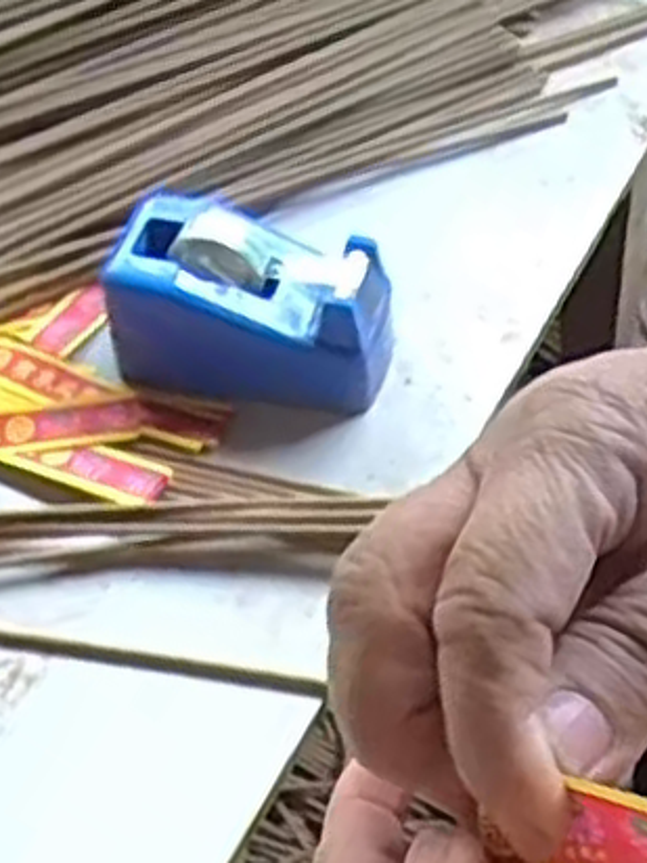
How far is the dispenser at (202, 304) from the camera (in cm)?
48.5
